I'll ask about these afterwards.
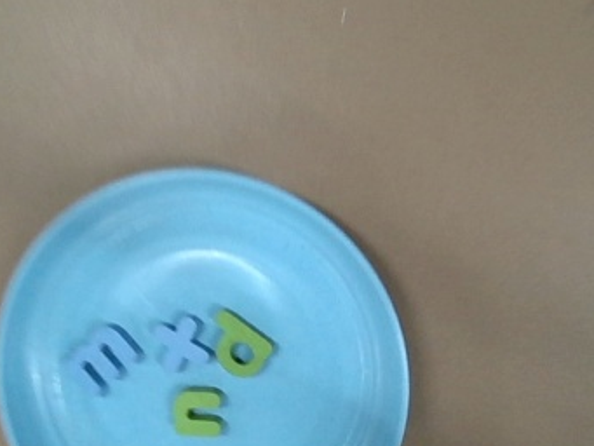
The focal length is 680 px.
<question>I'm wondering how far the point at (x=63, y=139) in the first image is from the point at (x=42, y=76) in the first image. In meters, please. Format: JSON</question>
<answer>{"result_m": 0.034}</answer>
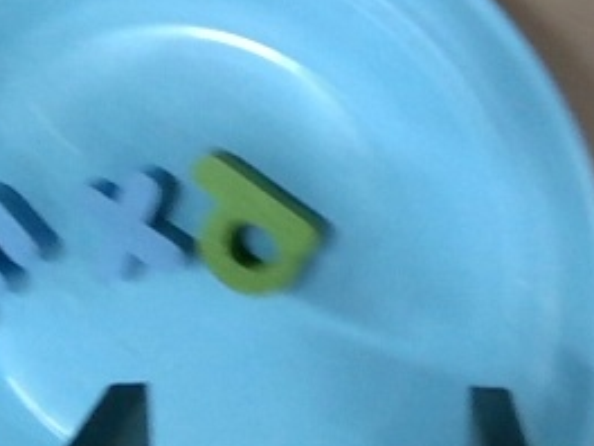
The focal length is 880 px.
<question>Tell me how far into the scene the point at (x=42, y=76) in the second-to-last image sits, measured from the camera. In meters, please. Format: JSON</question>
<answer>{"result_m": 0.336}</answer>
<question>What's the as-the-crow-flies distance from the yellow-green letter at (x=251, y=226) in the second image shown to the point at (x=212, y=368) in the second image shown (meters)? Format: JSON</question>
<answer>{"result_m": 0.039}</answer>
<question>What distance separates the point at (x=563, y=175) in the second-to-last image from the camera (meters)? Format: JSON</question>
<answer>{"result_m": 0.320}</answer>
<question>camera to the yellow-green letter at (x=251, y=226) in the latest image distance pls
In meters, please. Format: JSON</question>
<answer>{"result_m": 0.203}</answer>
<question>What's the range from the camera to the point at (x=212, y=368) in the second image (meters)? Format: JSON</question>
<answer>{"result_m": 0.219}</answer>
